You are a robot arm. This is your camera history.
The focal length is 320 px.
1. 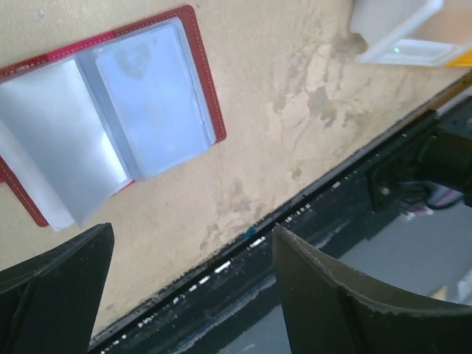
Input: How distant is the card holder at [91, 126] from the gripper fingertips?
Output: 112 mm
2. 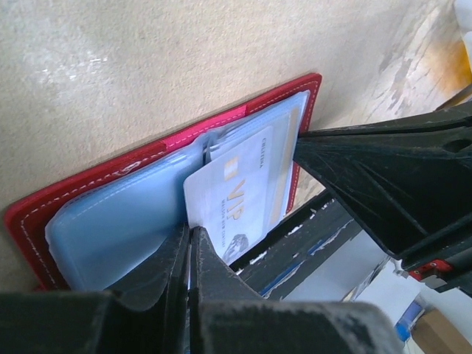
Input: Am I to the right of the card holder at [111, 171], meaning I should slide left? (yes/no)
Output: yes
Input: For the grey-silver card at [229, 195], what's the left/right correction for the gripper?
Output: 19 mm right
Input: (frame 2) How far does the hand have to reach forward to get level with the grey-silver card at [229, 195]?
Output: 19 mm
